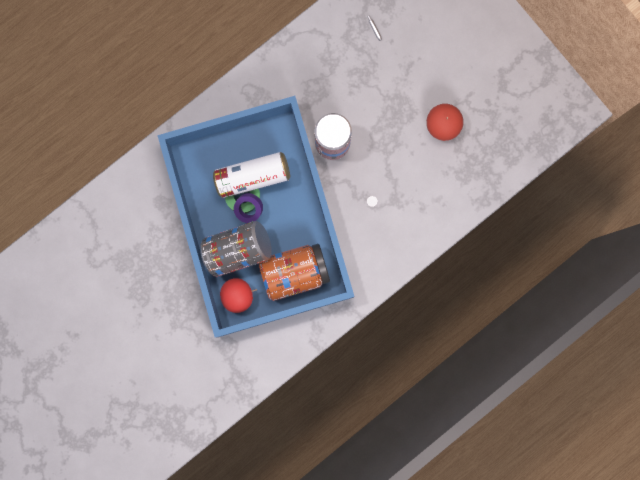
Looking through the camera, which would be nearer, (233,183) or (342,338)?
(233,183)

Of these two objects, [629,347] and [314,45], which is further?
[629,347]

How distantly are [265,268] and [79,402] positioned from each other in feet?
1.411

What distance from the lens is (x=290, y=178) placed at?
6.586ft

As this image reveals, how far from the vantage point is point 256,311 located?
78.24 inches

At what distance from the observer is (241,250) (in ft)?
6.196

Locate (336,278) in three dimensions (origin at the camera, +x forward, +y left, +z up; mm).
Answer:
(1992, -31, -71)

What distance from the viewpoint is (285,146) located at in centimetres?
201.2

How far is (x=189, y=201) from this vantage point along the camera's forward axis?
200.4 centimetres

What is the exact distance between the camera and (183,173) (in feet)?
6.590

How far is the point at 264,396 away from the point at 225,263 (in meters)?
0.266

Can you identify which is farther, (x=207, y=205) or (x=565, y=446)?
(x=565, y=446)

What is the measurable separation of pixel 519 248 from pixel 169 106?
0.994 meters

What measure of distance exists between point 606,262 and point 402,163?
1.681ft

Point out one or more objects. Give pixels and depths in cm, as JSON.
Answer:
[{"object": "can", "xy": [332, 136], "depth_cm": 189.3}]

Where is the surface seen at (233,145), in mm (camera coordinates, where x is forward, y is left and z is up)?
(2013, 162, 177)

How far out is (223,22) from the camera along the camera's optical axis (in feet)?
9.370

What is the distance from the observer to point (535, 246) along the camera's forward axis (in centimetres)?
280.5
